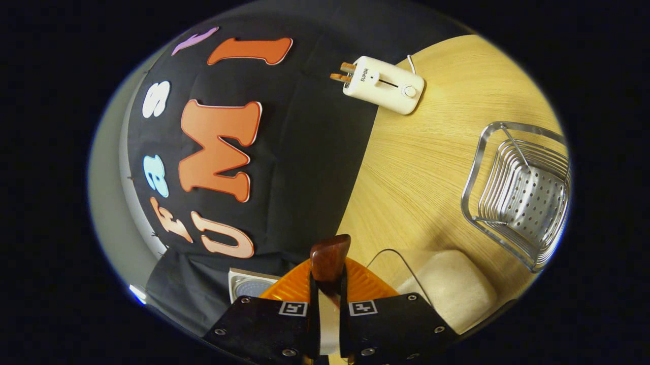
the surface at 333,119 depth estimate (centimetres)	47.3
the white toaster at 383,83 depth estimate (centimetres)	25.5
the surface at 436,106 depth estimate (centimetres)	24.7
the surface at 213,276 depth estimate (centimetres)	72.2
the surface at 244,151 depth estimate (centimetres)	44.4
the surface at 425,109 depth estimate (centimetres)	28.2
